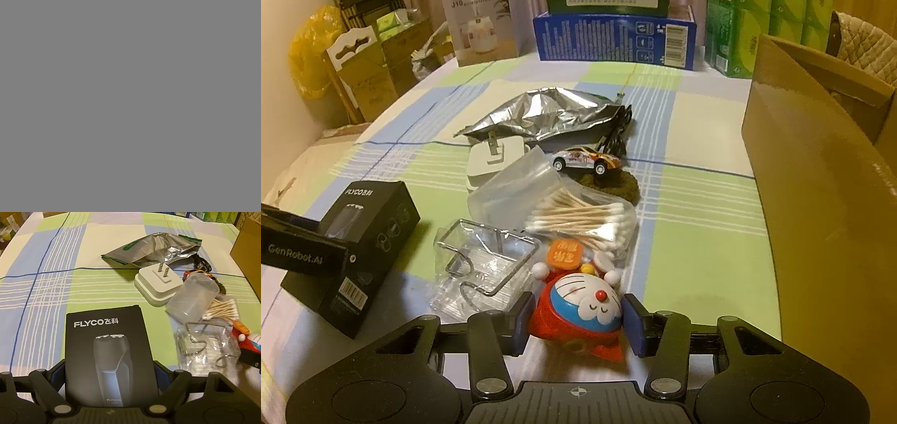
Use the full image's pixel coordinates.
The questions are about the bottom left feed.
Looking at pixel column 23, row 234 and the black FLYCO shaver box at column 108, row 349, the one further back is pixel column 23, row 234.
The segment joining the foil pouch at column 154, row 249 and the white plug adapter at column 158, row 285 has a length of 81 millimeters.
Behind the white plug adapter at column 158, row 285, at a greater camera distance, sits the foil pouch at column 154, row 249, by 35 millimeters.
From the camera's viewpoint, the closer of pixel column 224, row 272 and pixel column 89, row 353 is pixel column 89, row 353.
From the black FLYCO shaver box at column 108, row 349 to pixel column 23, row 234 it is 411 millimeters.
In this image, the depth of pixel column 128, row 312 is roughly 161 millimeters.
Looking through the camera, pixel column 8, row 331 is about 191 millimeters away.
